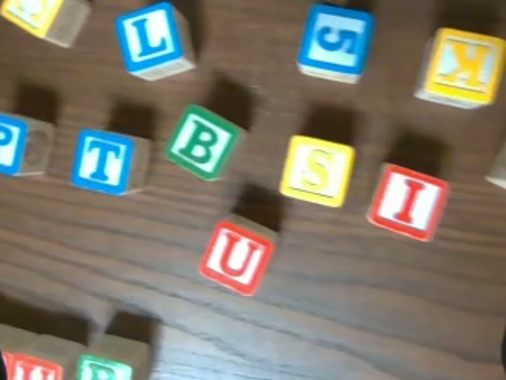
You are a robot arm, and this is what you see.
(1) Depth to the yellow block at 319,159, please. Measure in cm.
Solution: 24.4 cm.
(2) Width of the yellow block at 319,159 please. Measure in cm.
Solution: 3.1 cm.
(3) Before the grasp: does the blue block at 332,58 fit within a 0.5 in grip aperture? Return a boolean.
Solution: False
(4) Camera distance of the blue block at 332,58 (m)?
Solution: 0.241 m.
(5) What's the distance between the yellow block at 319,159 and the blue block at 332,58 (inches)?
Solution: 1.9 in.
